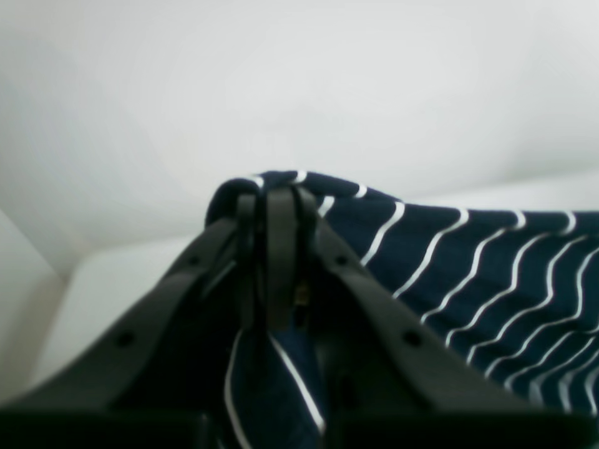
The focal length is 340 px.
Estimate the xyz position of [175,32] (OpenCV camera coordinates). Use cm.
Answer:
(-17.1, -26.4, 45.5)

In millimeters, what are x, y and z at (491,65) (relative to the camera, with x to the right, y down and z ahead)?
(288, -239, 535)

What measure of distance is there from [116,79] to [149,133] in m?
0.086

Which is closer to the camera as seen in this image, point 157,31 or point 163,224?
point 157,31

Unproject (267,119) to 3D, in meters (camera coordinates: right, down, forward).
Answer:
(-0.052, -0.165, 0.532)

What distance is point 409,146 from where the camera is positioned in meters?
0.598

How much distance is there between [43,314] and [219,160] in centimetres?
44.5

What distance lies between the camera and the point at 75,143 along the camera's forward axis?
521mm

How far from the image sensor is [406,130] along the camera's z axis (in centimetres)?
58.0

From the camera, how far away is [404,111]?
55.9cm

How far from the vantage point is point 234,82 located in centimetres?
49.3

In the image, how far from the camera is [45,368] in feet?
1.560

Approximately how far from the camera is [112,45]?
459mm

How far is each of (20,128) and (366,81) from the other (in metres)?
0.548

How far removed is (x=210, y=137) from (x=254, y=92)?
101 mm

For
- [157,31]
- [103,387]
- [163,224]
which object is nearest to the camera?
[103,387]

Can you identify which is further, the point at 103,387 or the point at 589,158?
the point at 589,158

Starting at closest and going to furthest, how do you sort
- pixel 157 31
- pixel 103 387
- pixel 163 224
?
pixel 103 387 → pixel 157 31 → pixel 163 224

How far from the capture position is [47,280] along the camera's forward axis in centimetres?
64.4

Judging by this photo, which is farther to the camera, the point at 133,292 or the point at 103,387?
the point at 133,292

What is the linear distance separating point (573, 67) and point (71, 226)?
892 millimetres

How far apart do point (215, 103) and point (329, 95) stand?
0.174 m

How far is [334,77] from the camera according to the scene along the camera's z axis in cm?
51.5
